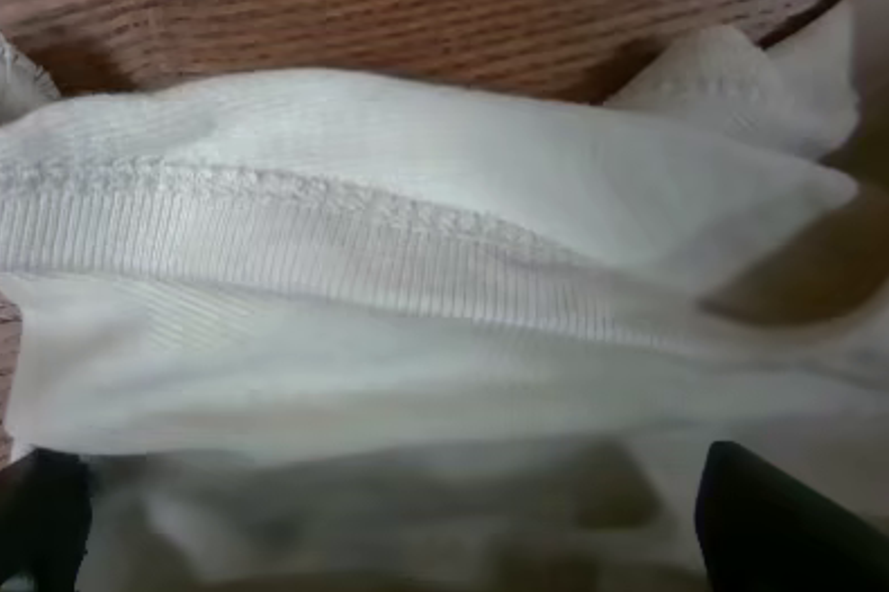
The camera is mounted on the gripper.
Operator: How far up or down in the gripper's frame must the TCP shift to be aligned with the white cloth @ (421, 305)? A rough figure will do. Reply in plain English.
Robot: You'd move 2 cm up.
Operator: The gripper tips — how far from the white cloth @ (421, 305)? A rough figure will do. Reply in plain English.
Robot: Something like 2 cm.
